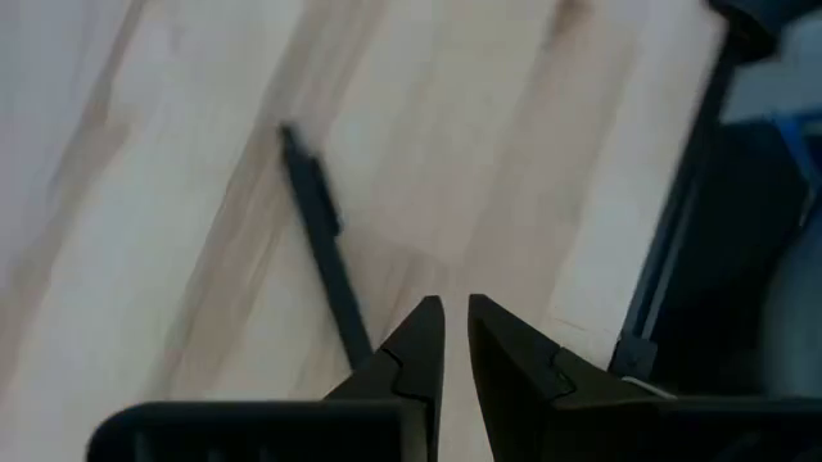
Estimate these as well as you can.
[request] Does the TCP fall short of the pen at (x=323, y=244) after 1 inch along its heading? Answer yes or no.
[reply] yes
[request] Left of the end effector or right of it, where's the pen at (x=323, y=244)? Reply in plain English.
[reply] I'd say left.
